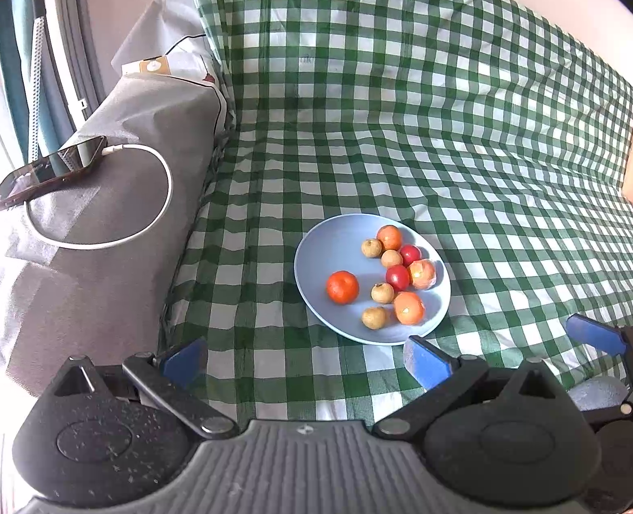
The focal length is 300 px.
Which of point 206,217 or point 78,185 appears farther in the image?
point 206,217

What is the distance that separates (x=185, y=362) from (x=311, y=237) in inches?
10.90

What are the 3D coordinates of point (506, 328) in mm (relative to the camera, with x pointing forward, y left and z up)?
(329, -249, -91)

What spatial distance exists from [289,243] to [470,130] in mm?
537

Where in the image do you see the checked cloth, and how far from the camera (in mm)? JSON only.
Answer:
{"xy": [437, 137], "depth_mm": 608}

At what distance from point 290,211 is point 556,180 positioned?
0.708m

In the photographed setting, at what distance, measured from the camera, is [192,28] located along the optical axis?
17.56 inches

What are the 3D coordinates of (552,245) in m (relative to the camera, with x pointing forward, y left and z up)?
(0.450, -0.458, 0.025)

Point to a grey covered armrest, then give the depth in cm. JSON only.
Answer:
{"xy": [113, 222], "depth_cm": 21.7}

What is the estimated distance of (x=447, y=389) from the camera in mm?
73

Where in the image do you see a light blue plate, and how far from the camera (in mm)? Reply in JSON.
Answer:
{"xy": [328, 246], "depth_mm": 378}

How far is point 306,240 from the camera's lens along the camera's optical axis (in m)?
0.364

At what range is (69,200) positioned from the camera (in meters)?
0.196

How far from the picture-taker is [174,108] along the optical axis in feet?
1.092

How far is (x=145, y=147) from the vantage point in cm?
23.7

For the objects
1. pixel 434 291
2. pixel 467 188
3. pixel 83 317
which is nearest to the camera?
pixel 83 317

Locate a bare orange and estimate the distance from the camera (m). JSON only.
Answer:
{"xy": [342, 286], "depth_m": 0.321}

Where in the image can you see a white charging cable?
[170,187]

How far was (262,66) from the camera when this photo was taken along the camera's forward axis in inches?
20.04

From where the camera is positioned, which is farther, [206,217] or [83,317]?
[206,217]

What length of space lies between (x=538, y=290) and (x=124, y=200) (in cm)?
55.2

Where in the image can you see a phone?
(52, 167)

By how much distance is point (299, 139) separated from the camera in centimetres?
56.2
